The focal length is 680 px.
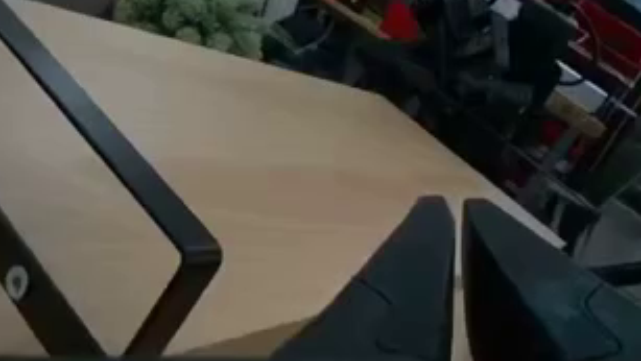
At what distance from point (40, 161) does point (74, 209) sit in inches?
0.90

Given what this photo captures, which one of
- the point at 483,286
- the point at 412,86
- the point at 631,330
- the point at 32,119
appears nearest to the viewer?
the point at 631,330

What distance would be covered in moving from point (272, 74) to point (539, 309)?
1.213 feet

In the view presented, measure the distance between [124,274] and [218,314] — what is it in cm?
2.7

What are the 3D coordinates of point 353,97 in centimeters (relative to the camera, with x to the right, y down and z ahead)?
(2.5, -6.1, 49.3)

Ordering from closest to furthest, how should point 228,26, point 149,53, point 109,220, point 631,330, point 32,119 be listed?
point 631,330 → point 109,220 → point 32,119 → point 149,53 → point 228,26

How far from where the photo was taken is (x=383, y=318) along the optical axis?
68 millimetres

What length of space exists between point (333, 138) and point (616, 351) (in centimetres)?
31.3

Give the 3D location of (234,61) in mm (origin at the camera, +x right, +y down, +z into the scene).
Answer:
(-49, -70, 402)

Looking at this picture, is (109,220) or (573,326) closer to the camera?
(573,326)

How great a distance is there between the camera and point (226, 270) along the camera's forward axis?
0.679 feet

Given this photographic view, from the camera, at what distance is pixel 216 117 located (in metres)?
0.307

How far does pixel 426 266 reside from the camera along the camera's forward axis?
0.262 ft

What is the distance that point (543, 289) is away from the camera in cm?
7.3

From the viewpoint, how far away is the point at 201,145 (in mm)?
272

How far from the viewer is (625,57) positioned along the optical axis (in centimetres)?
414.9

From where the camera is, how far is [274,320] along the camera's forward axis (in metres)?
0.198

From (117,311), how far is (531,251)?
0.111m

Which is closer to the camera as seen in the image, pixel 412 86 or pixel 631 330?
pixel 631 330

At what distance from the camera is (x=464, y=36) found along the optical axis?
0.581 metres

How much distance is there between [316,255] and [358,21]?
10.593ft

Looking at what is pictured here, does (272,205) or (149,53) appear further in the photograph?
(149,53)

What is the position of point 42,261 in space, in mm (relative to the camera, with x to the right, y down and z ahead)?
(-64, 18, 168)
